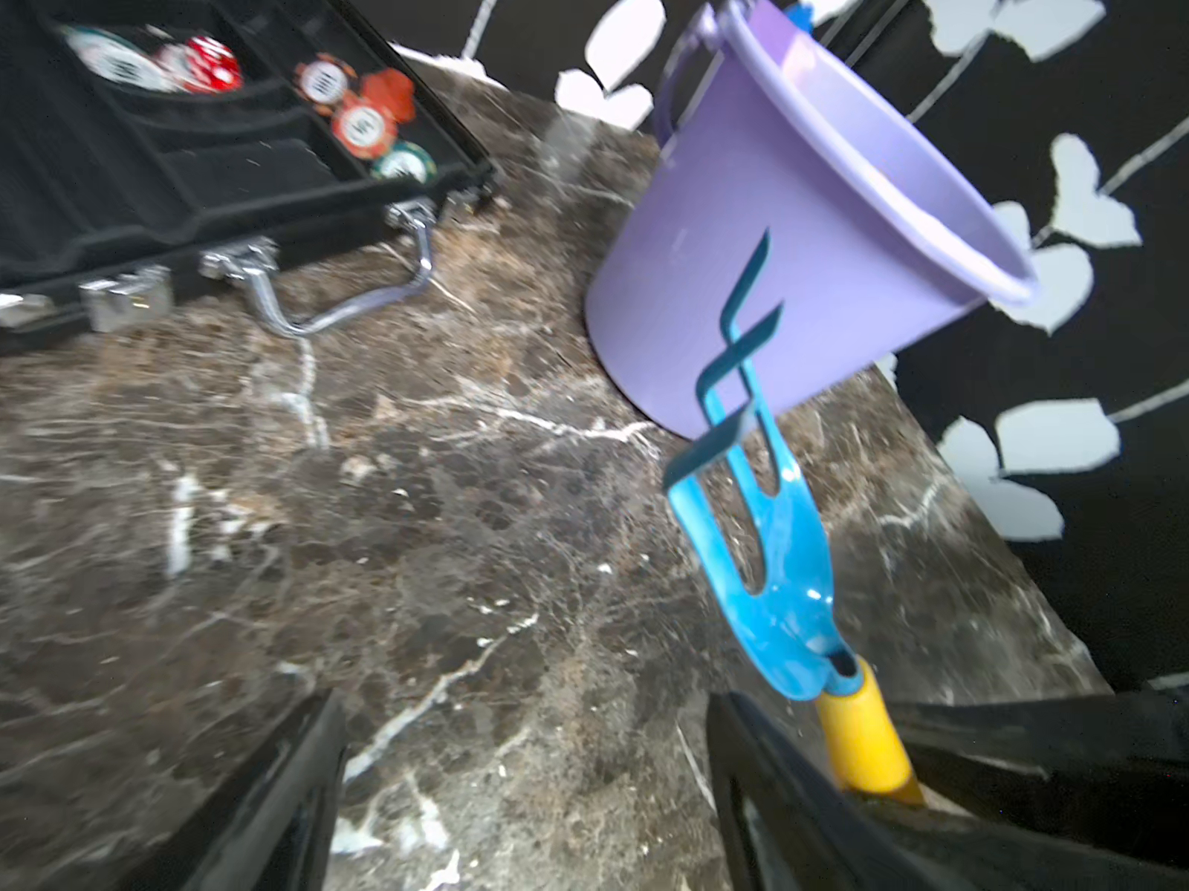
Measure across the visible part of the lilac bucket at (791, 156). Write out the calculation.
Physical span ≈ 25.3 cm
Opposite edges: (628, 396), (902, 117)
Span in pixels = √((902 - 628)² + (396 - 117)²) = 391 px
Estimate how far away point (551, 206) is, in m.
0.432
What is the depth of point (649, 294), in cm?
29.7
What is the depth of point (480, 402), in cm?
28.6
